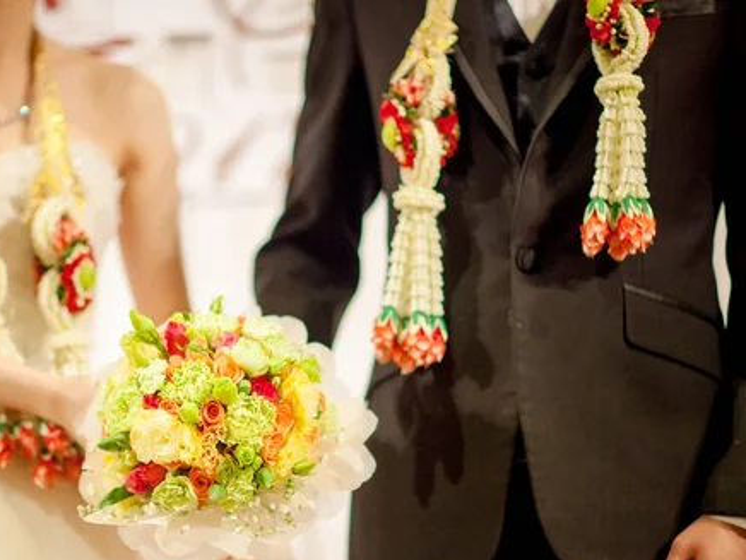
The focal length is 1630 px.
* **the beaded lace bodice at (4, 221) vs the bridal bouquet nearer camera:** The bridal bouquet.
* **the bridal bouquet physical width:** 1 ft.
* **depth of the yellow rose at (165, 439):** 5 ft.
